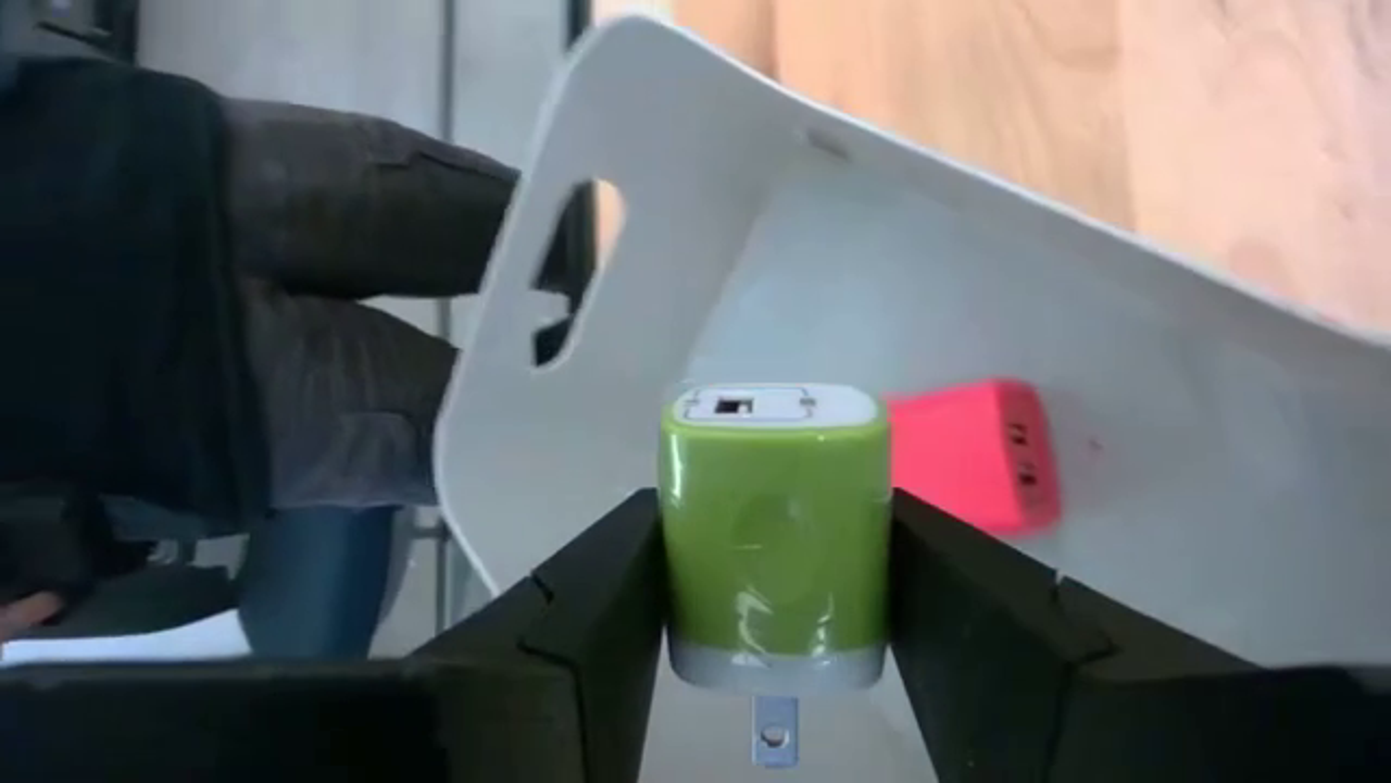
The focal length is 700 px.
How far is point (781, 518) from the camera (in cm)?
8.2
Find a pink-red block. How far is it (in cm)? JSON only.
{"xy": [970, 455], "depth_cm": 13.7}
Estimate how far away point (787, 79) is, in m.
0.217
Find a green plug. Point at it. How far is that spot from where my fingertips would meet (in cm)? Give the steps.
Where the fingertips would meet: pixel (765, 515), depth ≈ 10.9 cm
Green plug: pixel (774, 536), depth ≈ 8.2 cm
Ahead = object depth − fingertip depth = 8.2 − 10.9 = -2.7 cm
Right of the fingertips ≈ -0.1 cm
Down from the fingertips ≈ -0.2 cm
Total distance = √(ahead² + right² + down²) = √((-2.7)² + (-0.1)² + (-0.2)²) = 2.7 cm
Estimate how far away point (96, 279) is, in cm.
45.7
